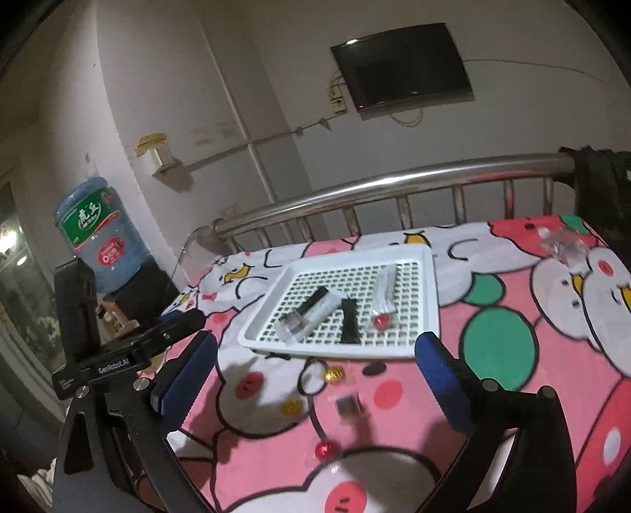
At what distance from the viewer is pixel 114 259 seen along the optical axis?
58.7 cm

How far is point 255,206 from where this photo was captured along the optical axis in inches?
44.53

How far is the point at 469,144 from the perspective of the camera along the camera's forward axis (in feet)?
3.744

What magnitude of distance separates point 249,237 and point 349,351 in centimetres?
60.2

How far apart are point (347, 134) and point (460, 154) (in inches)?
29.39

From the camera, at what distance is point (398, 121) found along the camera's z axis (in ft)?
4.089

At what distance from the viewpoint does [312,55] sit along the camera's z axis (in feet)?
3.667

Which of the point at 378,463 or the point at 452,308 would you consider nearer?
the point at 378,463

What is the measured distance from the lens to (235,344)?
42.1 cm

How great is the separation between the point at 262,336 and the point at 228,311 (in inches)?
6.18

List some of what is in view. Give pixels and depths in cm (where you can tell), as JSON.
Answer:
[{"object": "small dark packet", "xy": [347, 404], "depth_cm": 24.8}, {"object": "metal bed rail", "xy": [394, 180], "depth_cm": 51.2}, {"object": "water jug", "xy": [98, 233]}, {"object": "red candy", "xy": [381, 322], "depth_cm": 32.1}, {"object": "black stick packet", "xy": [349, 322], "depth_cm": 35.6}, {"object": "clear sachet", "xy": [384, 287]}]

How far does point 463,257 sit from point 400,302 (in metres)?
0.166

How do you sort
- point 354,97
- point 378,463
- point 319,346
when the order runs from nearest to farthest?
1. point 378,463
2. point 319,346
3. point 354,97

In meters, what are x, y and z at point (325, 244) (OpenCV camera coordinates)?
(0.031, -0.053, 0.645)

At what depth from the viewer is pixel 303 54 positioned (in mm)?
1129

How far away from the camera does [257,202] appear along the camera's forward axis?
1.141 m

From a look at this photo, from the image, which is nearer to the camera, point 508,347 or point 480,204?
point 508,347

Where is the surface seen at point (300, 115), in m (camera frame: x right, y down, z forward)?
(-0.084, -0.992, 1.412)
